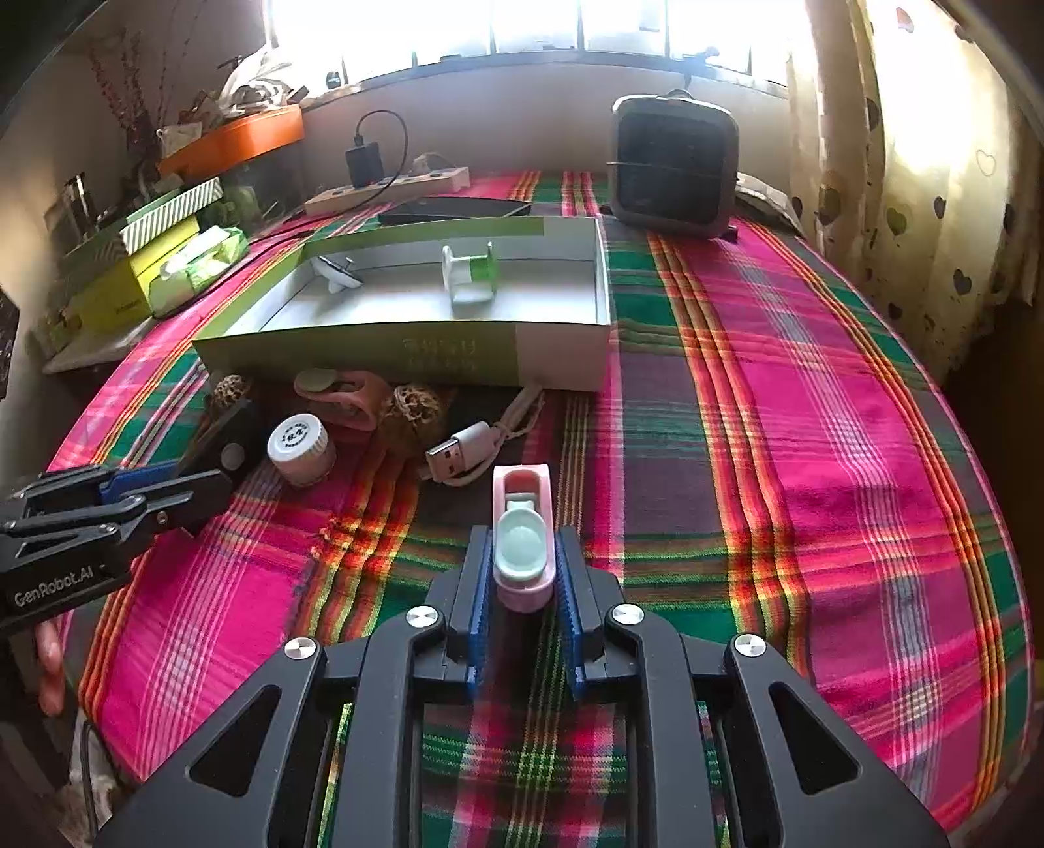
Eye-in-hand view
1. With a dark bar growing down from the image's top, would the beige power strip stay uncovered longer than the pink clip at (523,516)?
No.
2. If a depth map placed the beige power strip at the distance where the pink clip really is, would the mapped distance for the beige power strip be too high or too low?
Too low.
